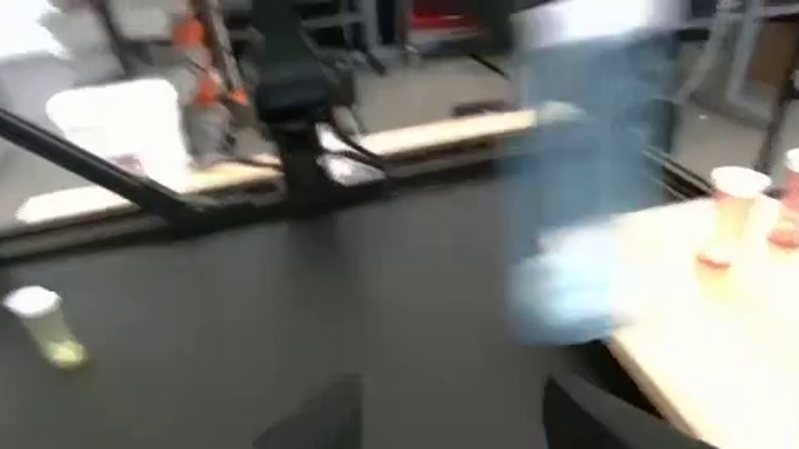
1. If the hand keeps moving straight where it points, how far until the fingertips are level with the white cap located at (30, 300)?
274mm.
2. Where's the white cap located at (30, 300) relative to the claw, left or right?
Left.
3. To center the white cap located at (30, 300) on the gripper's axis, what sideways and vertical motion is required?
286mm to the left, then 83mm down.
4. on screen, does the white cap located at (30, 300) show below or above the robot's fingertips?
Above.
